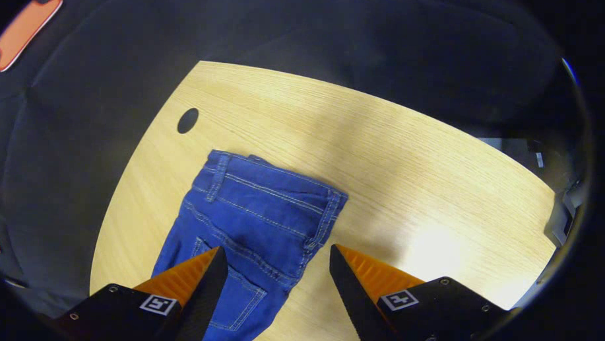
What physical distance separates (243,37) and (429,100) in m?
0.689

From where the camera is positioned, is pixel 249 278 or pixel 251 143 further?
pixel 251 143

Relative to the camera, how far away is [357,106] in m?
0.262

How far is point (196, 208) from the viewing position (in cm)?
26.2

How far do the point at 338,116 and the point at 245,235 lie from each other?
0.667ft

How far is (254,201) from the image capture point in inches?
9.57

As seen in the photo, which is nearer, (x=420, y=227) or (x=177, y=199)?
(x=420, y=227)

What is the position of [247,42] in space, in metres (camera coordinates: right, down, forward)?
(-0.136, -0.391, 0.459)

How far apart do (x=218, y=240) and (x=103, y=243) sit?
500mm

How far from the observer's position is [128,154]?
41.0 centimetres

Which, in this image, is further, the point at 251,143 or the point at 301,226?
the point at 251,143

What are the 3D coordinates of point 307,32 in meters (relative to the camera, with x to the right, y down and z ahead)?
(0.032, -0.429, 0.468)

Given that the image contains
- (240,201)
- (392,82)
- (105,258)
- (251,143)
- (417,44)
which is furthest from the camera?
(392,82)

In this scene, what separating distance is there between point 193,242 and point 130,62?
0.429m

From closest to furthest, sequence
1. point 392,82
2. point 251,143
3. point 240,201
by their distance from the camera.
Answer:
1. point 240,201
2. point 251,143
3. point 392,82

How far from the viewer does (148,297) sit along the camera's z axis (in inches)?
2.38

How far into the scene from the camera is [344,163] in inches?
9.54

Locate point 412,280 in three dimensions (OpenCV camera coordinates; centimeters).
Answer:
(6.4, 6.8, 9.0)

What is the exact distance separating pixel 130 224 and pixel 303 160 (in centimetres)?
41.4

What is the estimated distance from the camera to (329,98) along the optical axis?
11.05 inches

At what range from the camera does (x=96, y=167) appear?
0.321 meters

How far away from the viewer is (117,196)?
395mm

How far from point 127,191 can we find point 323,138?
47.7 cm
